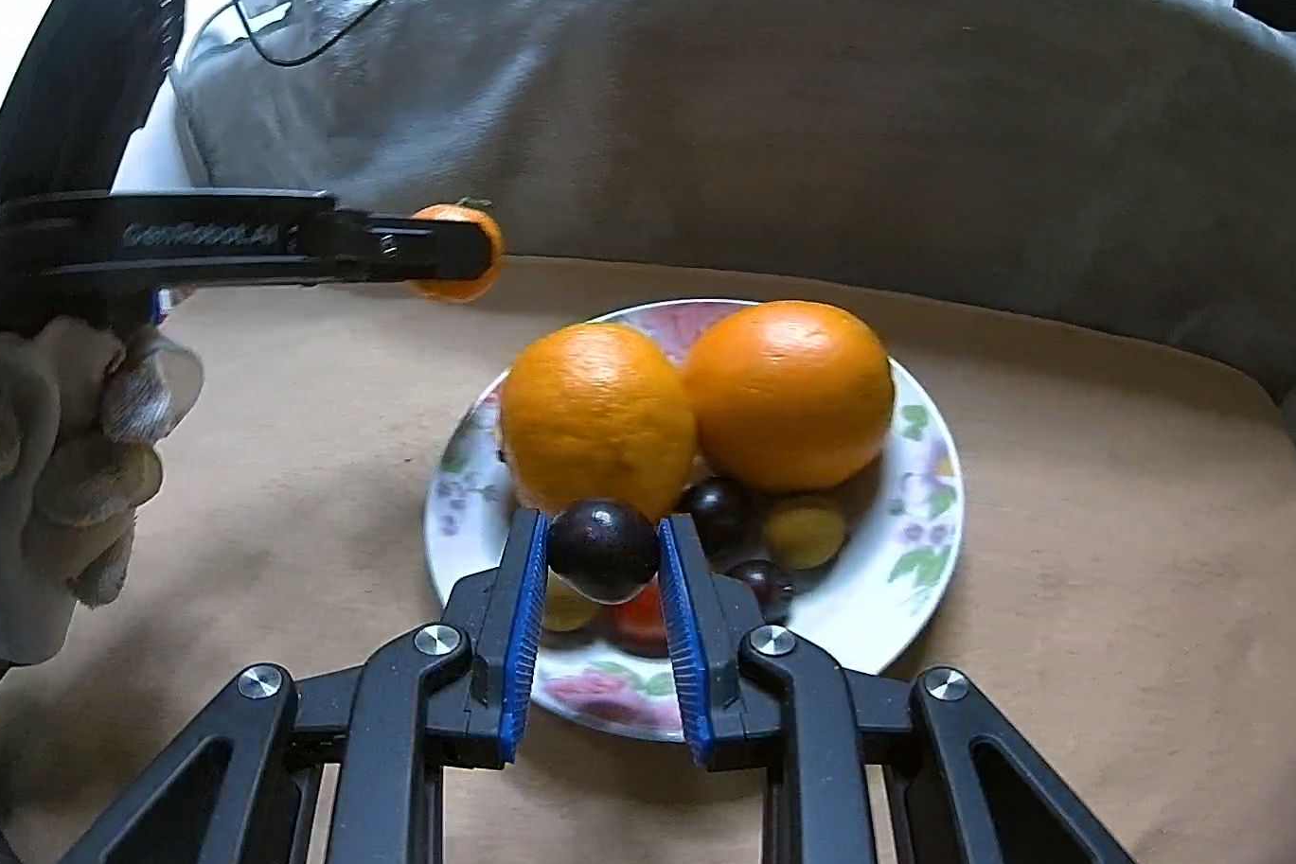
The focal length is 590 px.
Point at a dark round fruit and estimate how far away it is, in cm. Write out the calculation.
Pixel: (604, 546)
Edges: (560, 513), (647, 581)
Size in pixels = √((647 − 560)² + (581 − 513)²) = 110 px
Actual size ≈ 2.3 cm
Depth = focal length × actual size ÷ size in pixels = 590 × 2.3 ÷ 110 = 12.3 cm
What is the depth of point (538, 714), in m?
0.16
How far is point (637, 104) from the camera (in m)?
0.24
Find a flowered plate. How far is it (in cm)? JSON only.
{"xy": [867, 606], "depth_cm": 14.7}
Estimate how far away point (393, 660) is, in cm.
7.0
